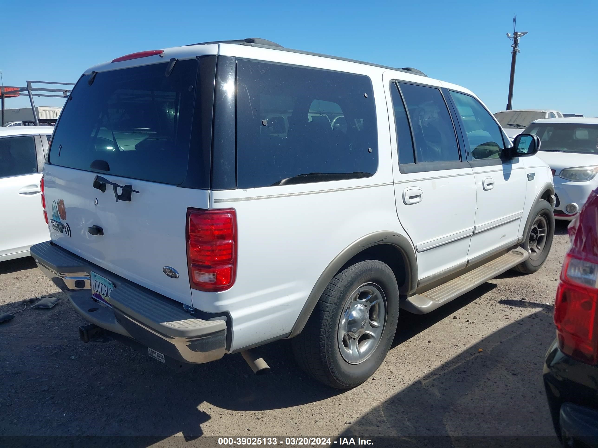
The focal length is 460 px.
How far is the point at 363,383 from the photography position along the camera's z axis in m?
3.24

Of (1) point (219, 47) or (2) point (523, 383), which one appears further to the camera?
(2) point (523, 383)

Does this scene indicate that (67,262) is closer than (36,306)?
Yes

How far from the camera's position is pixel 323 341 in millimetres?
2781

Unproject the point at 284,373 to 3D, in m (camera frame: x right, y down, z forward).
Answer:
(-0.10, 1.10, 3.36)

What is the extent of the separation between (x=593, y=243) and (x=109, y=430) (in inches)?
107

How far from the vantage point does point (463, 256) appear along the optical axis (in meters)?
3.98

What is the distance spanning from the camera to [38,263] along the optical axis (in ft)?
11.1

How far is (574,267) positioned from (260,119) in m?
1.61

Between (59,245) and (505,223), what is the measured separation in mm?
3946

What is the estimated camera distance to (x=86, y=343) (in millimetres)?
3455

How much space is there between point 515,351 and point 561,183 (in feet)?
15.7

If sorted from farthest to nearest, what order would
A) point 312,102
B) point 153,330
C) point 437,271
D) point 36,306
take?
point 36,306 > point 437,271 > point 312,102 > point 153,330

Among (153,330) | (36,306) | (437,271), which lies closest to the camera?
(153,330)

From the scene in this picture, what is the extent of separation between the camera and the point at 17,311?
4.32 meters

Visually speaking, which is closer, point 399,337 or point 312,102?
point 312,102

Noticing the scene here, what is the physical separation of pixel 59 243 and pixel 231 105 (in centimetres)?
198

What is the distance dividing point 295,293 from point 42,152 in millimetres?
4466

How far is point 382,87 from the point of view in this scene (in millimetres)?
3223

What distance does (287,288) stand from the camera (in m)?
2.51

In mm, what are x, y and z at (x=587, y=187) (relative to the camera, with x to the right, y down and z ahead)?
(4506, -570, 7152)

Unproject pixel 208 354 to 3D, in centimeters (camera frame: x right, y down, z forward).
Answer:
(-45, 65, 228)

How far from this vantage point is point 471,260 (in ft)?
13.5
